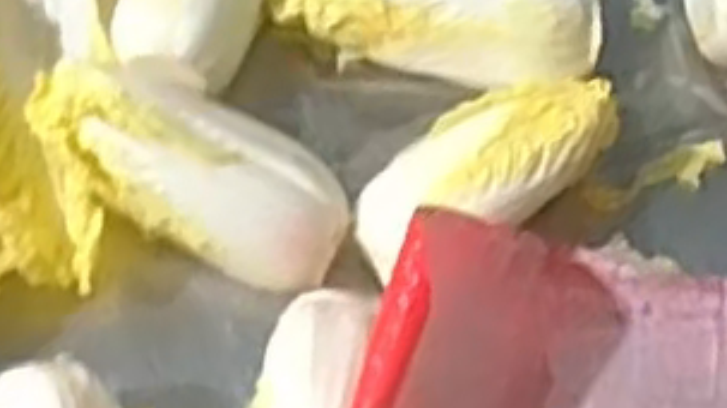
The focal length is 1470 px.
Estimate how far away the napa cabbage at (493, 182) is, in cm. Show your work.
Edge pixels: (354, 225), (618, 105)
Actual size ≈ 10.4 cm
Apparent size = √((618 − 354)² + (225 − 105)²) = 290 px
Depth = focal length × actual size / apparent size = 1470 × 10.4 / 290 = 52.7 cm
